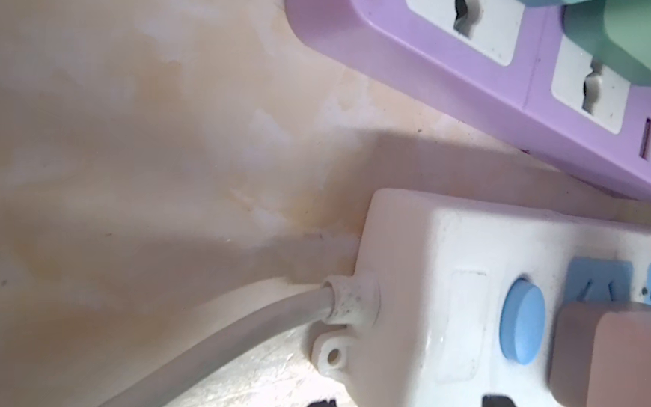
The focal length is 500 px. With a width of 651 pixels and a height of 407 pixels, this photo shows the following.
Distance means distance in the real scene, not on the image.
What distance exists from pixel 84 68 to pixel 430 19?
0.232 feet

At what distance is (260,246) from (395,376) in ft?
0.139

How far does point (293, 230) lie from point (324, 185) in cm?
1.3

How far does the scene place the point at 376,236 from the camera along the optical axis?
12.9 centimetres

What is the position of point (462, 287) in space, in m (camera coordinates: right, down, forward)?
(0.033, 0.018, 0.116)

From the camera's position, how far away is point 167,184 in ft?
0.380

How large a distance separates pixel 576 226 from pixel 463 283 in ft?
0.140

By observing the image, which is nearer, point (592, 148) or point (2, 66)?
point (2, 66)

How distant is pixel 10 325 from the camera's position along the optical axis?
109 millimetres

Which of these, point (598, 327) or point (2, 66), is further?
point (598, 327)

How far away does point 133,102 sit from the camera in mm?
110

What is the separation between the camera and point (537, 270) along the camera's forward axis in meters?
0.127

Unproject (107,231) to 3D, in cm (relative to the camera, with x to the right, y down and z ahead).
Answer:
(-4.3, 0.5, 11.3)

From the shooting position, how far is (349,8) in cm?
9.7

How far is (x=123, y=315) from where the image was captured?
0.117m

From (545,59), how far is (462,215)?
0.045 meters

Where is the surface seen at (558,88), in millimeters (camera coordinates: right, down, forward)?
(62, -28, 123)

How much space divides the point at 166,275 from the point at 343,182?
0.046 m

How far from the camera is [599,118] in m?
0.132

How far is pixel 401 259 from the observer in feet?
0.391
